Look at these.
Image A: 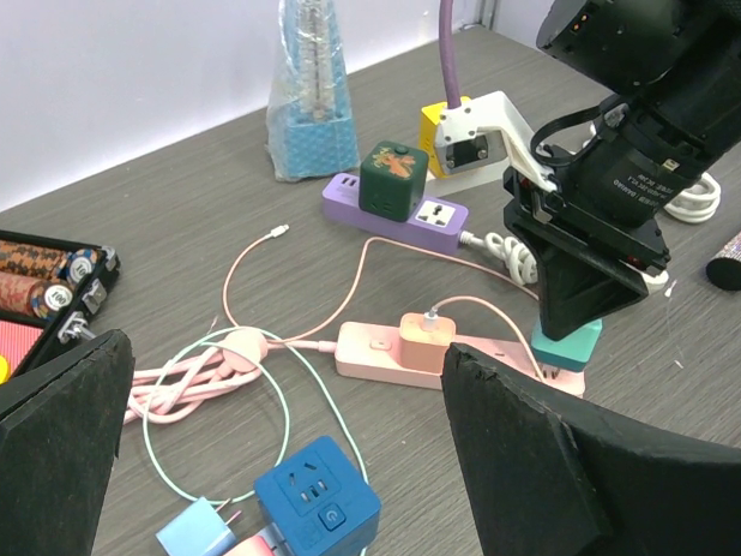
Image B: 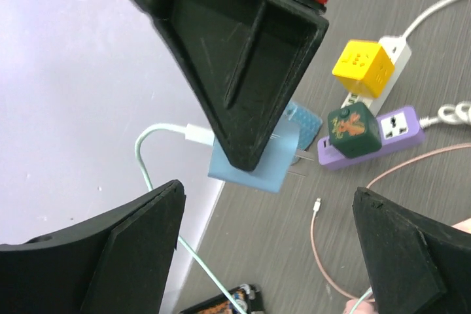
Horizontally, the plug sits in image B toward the right.
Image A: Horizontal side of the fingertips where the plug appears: left
